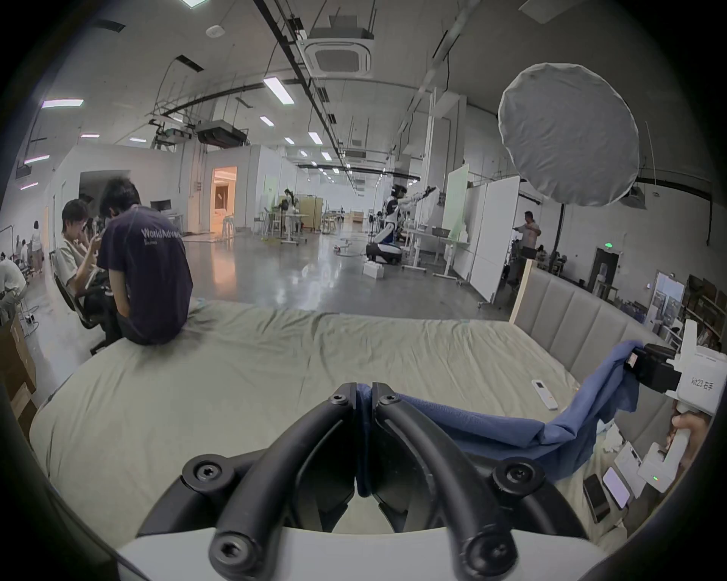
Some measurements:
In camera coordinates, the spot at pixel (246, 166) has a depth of 543.2 centimetres.
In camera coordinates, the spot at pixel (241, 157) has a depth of 530.0 centimetres.
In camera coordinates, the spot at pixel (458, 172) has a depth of 354.7 centimetres.
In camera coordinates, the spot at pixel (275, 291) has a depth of 245.8 centimetres.
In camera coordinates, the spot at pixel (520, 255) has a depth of 350.5 centimetres.
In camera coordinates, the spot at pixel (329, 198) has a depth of 671.6 centimetres.
